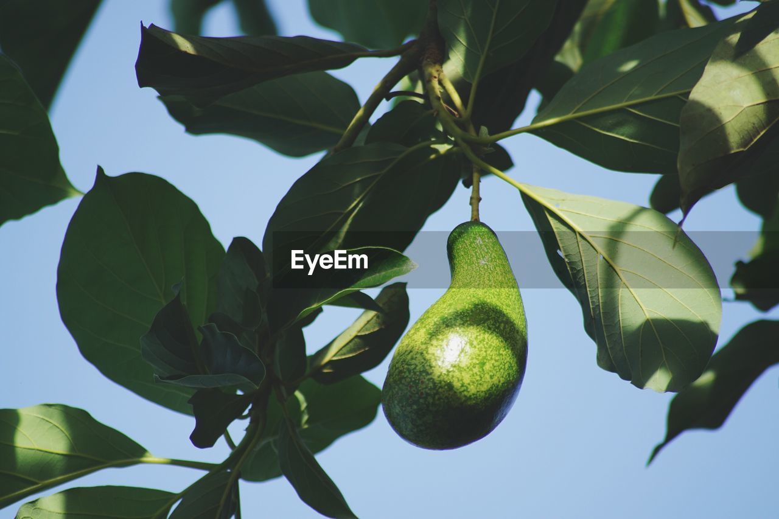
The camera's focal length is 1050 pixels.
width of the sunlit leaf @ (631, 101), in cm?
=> 7.5cm
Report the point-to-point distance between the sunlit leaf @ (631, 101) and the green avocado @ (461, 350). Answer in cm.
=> 17.3cm
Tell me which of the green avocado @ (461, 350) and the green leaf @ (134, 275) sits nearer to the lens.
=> the green avocado
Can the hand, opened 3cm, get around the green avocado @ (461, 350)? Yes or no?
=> no
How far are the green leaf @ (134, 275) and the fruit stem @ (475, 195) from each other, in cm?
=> 22.0cm
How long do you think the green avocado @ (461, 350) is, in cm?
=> 11.3cm
